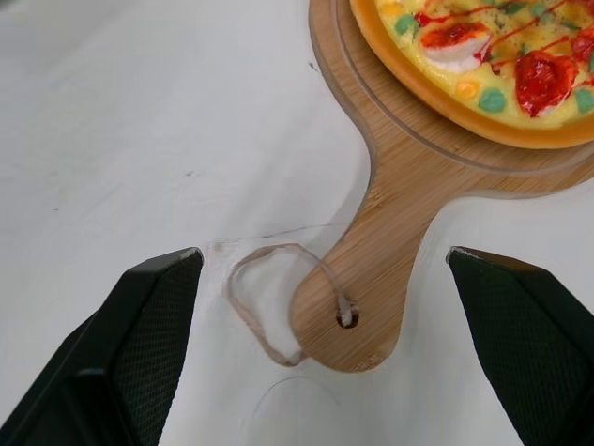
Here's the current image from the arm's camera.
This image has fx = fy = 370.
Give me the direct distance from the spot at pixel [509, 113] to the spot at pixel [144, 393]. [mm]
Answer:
178 millimeters
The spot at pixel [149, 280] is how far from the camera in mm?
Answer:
73 millimeters
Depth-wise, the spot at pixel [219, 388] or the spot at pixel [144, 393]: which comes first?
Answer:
the spot at pixel [144, 393]
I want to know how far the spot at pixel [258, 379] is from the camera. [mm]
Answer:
159 millimeters
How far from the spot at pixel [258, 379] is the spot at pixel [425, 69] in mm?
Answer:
158 millimeters
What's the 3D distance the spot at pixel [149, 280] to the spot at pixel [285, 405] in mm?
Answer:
111 millimeters
